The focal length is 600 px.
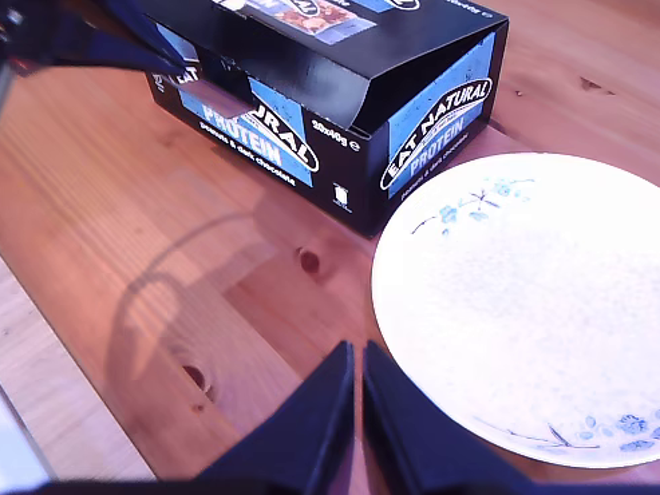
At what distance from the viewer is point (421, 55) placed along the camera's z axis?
34.1 cm

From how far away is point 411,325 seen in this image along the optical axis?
34.0cm

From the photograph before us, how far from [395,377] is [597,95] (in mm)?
424

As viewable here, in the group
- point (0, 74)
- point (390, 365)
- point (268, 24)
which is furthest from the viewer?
point (268, 24)

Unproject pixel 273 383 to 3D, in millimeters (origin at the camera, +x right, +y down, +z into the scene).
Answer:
(-31, 76, 340)

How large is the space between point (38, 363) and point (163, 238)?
105 millimetres

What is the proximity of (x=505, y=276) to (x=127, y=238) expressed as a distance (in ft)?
0.807

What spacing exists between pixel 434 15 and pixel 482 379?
22.1 centimetres

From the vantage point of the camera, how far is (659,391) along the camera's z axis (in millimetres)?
306

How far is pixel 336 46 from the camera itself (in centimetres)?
33.5

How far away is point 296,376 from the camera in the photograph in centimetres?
34.1

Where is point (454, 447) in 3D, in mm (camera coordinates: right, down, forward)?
(18, 28, 87)

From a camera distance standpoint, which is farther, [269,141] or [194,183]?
[194,183]

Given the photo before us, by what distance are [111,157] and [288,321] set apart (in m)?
0.202

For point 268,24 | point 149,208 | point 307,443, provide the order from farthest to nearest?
point 149,208, point 268,24, point 307,443

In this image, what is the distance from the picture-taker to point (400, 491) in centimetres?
8.6

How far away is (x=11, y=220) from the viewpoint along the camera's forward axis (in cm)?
42.7

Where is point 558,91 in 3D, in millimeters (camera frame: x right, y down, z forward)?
(178, -122, 466)

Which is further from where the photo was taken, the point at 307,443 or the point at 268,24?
the point at 268,24

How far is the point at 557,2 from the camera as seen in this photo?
53.7cm

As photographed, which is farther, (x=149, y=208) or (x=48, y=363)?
(x=149, y=208)

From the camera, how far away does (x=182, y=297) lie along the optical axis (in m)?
0.378

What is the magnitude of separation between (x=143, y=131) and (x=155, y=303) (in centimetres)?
16.1
